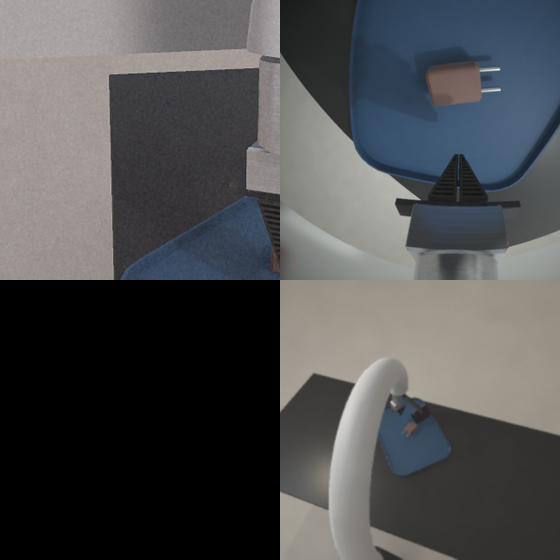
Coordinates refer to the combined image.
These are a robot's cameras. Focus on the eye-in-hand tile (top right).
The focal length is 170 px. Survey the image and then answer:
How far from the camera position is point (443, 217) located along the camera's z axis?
0.094 m

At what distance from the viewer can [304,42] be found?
0.147 m

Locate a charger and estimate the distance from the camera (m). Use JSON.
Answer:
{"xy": [457, 83], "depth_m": 0.128}

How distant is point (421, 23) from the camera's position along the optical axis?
0.401ft

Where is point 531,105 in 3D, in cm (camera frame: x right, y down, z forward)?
(11.1, -3.6, 14.6)

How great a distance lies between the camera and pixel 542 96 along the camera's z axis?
0.452ft

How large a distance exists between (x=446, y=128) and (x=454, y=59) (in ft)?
0.244

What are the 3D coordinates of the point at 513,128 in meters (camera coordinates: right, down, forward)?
(0.101, -0.013, 0.168)

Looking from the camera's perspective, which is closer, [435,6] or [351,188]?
[435,6]

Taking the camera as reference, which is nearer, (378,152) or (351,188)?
(378,152)

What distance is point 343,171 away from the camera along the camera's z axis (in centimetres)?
160.8

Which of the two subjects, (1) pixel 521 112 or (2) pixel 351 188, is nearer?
(1) pixel 521 112

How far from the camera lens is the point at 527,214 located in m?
0.286

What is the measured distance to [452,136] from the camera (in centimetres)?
18.8

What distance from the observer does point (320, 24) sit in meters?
0.133

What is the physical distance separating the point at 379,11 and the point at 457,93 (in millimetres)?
102

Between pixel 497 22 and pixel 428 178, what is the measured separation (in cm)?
19.9

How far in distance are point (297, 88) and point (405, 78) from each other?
1402 millimetres

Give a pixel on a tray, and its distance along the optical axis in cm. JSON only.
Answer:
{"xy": [486, 34], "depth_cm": 11.7}
